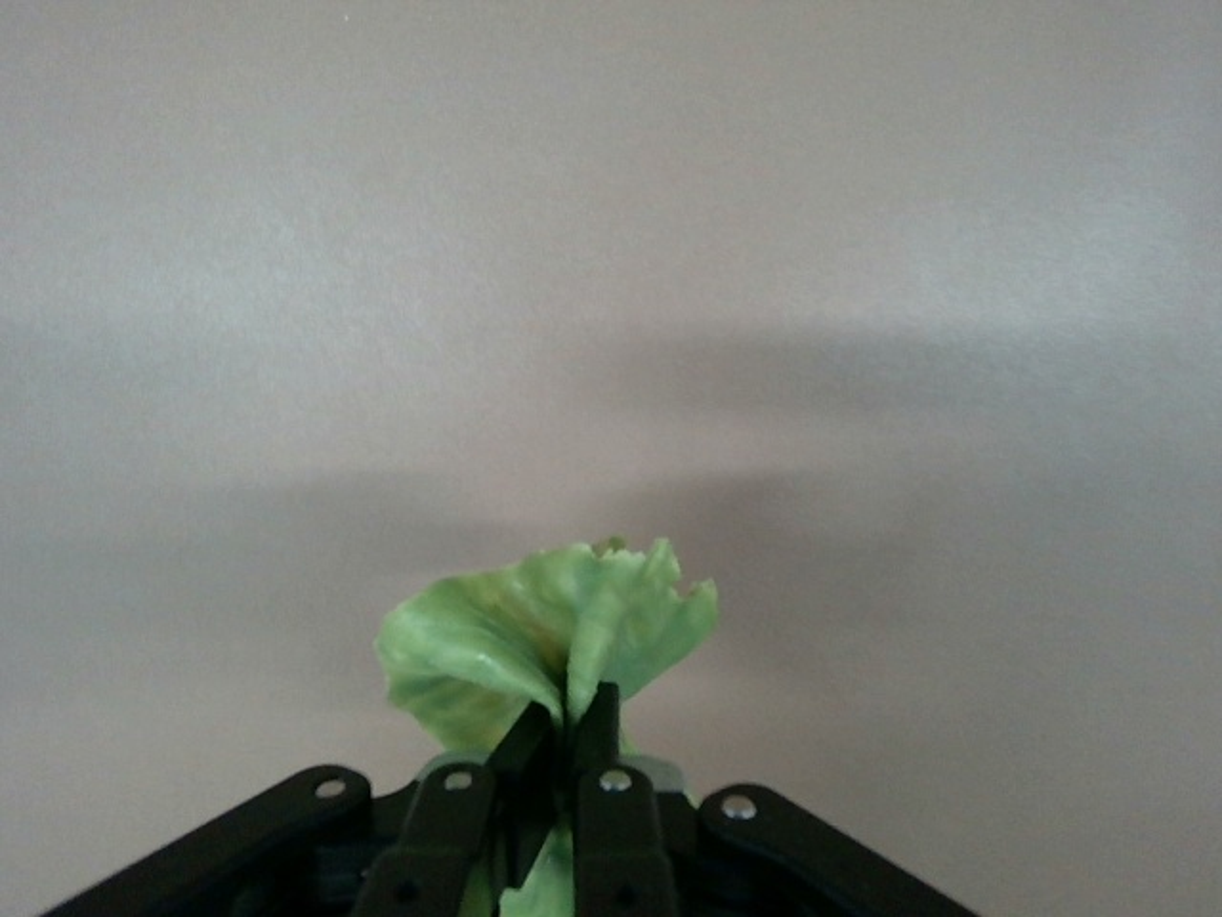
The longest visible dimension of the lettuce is 7 cm.
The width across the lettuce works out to 3 cm.
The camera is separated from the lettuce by 15 cm.
